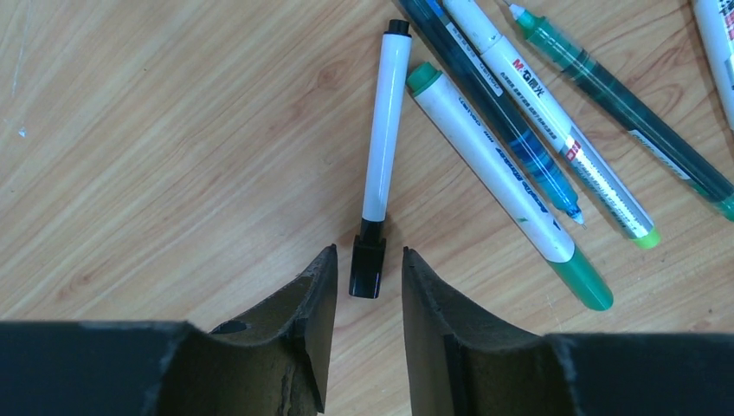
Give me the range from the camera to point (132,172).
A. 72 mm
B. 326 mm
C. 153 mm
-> C
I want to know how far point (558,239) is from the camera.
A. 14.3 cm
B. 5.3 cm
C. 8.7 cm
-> A
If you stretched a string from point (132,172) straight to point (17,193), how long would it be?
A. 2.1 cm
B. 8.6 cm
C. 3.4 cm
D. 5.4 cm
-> D
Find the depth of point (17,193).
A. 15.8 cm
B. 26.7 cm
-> A
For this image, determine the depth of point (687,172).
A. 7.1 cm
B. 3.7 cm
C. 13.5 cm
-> C
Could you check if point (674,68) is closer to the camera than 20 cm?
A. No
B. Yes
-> B
